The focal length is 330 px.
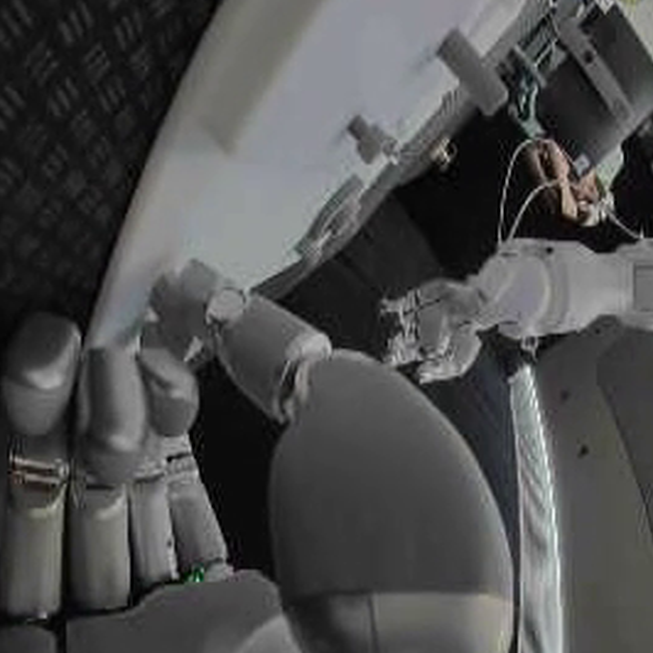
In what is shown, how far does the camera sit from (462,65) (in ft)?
0.43

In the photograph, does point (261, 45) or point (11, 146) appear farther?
point (261, 45)

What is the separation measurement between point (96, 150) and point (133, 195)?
0.02 meters

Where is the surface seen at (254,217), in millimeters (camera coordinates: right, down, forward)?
(-32, -41, 149)

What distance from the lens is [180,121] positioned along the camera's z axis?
66 mm

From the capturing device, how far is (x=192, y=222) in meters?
0.10

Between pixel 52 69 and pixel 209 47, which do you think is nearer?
pixel 52 69

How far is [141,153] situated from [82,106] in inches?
0.91

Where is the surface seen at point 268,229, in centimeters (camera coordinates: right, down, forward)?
(-3.1, -4.5, 18.6)

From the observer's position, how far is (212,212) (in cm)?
11.0

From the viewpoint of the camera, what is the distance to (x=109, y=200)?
0.07 meters

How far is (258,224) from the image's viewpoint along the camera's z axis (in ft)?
0.54

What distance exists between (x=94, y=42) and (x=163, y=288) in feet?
0.25

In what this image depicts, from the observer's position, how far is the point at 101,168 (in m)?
0.06

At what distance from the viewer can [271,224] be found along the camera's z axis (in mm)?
183

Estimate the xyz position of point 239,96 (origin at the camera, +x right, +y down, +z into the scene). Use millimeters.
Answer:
(-16, -40, 65)

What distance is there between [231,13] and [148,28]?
0.67 inches

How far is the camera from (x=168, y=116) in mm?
67

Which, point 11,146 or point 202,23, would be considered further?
point 202,23

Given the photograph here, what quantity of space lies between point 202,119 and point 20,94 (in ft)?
0.13
